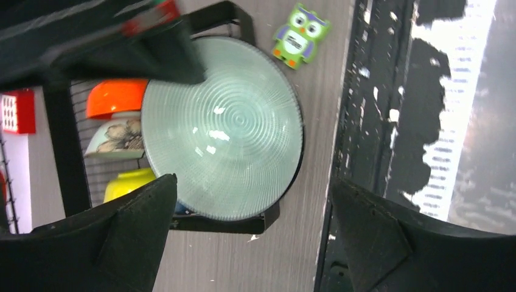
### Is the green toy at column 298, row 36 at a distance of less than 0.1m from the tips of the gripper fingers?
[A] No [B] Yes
[A] No

